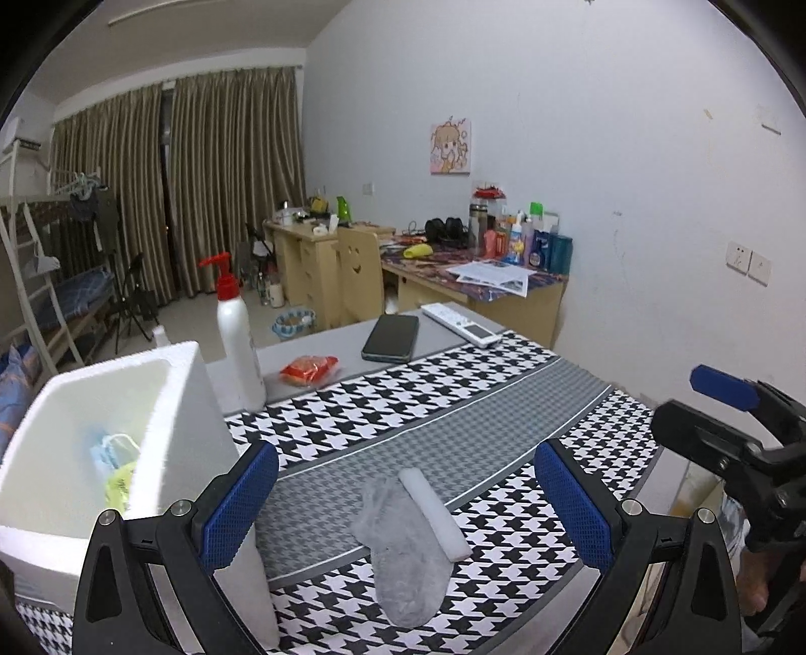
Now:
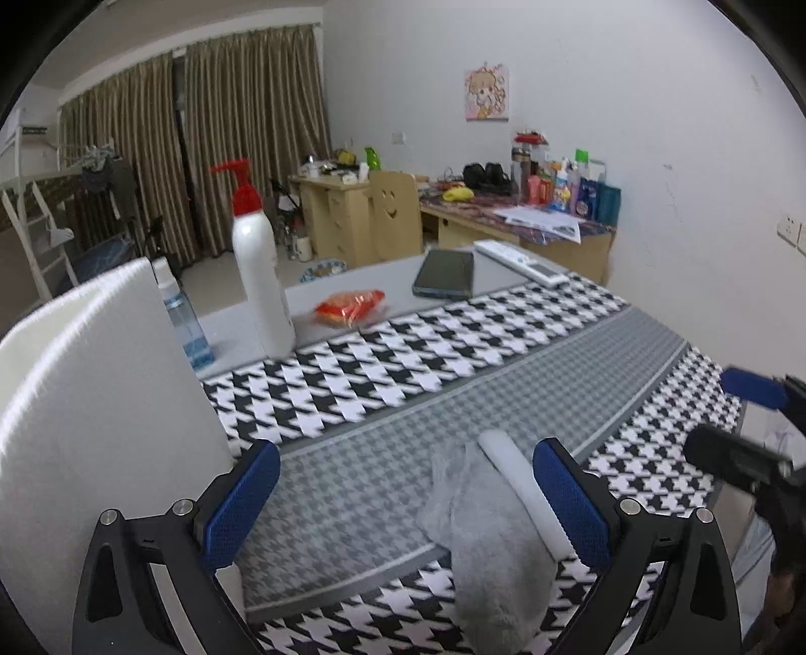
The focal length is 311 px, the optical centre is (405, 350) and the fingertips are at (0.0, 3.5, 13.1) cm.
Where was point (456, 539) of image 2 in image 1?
[375, 541]
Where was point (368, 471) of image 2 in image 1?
[318, 496]
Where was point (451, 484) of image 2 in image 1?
[376, 506]
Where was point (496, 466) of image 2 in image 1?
[410, 494]
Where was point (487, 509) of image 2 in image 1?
[400, 523]
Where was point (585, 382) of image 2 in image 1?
[497, 429]
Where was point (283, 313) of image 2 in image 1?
[256, 376]
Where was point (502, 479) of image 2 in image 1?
[413, 503]
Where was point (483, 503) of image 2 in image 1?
[398, 519]
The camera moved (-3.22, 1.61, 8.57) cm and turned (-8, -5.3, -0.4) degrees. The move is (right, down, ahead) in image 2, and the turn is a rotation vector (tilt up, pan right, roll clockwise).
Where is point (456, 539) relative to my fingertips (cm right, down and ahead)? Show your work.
In image 1: (375, 541)
Lens distortion: too large to triangulate
Estimated depth ≈ 14.4 cm
Right of the camera ≈ 2.8 cm
Down from the camera ≈ 10.2 cm
Offset = (right, down, depth) - fingertips = (2.8, 10.2, 14.4) - (0.0, 3.5, 13.1) = (2.8, 6.7, 1.3) cm
Is that point where the fingertips would close? no
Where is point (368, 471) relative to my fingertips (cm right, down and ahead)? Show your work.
In image 1: (318, 496)
Lens distortion: too large to triangulate
Estimated depth ≈ 20.1 cm
Right of the camera ≈ -2.5 cm
Down from the camera ≈ 8.3 cm
Offset = (right, down, depth) - fingertips = (-2.5, 8.3, 20.1) - (0.0, 3.5, 13.1) = (-2.5, 4.8, 7.0) cm
Is that point where the fingertips would close? no
